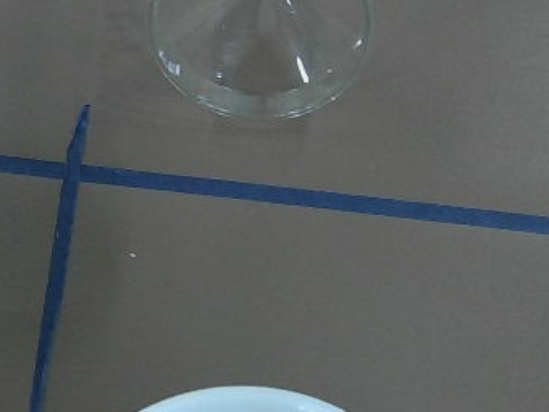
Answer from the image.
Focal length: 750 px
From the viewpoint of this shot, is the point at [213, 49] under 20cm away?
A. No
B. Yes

A.

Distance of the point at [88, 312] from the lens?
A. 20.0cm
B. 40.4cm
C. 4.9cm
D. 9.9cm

B.

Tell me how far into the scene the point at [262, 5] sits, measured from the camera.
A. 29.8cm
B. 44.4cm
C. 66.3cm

B.

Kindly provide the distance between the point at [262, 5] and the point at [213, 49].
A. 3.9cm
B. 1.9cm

A.

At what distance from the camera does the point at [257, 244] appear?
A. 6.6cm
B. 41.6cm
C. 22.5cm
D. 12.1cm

B.

